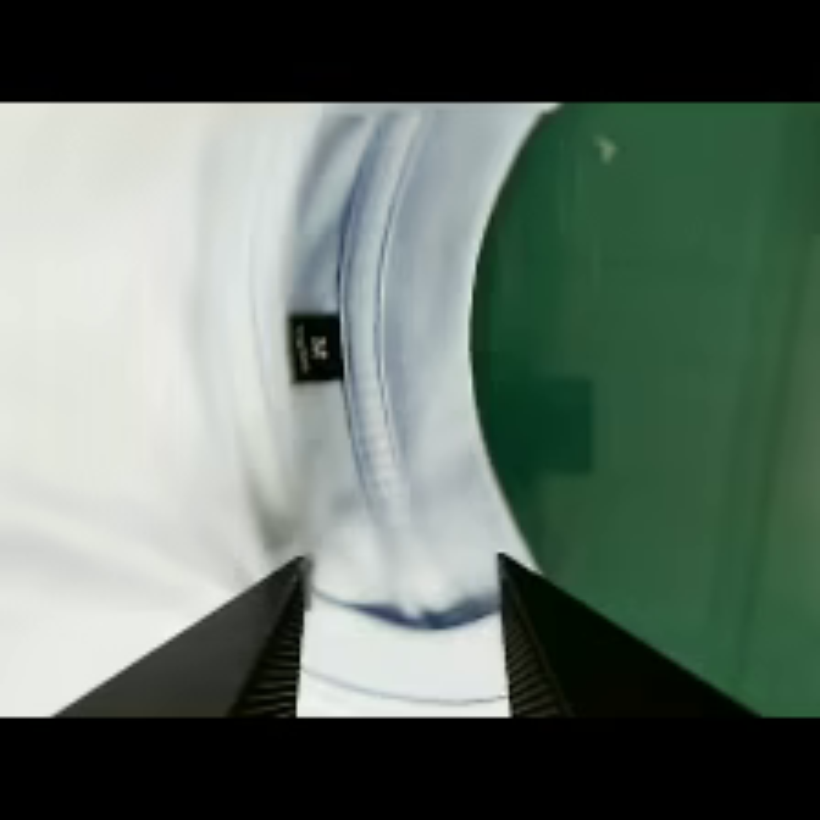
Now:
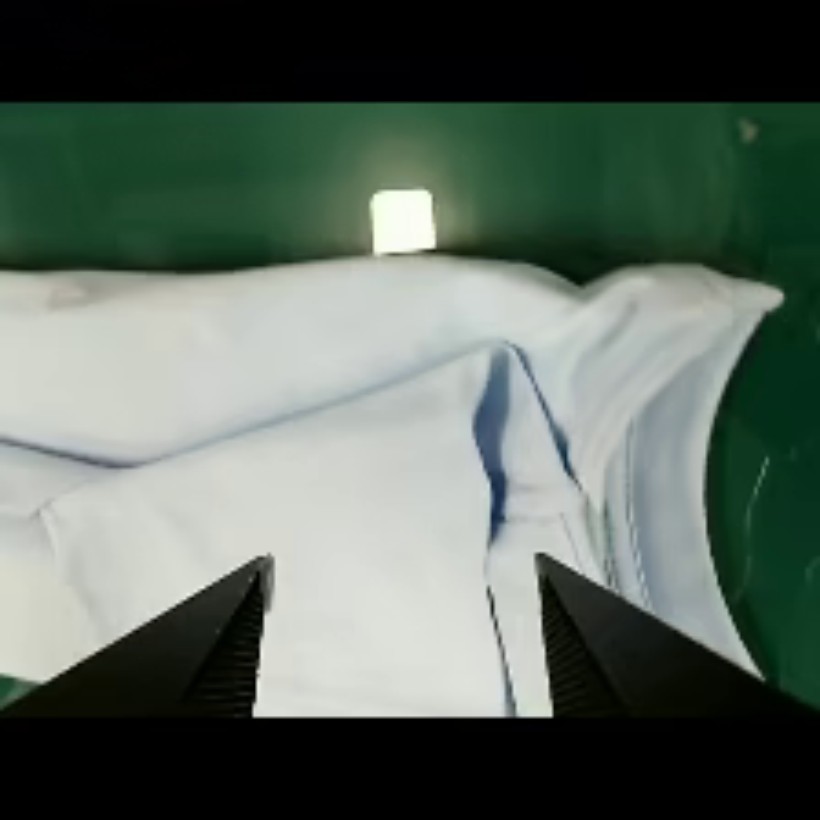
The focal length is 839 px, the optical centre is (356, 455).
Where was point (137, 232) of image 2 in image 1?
out of view
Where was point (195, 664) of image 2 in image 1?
on the gripper
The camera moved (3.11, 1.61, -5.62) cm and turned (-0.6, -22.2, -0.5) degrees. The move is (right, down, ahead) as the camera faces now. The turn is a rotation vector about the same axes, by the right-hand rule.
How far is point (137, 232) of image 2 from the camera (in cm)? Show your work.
Same point in image 1: out of view, so can't triangulate
Depth by eye ≈ 31.8 cm
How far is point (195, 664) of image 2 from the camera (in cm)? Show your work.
Same point in image 1: it moves with the camera, so can't triangulate
Depth by eye ≈ 12.4 cm
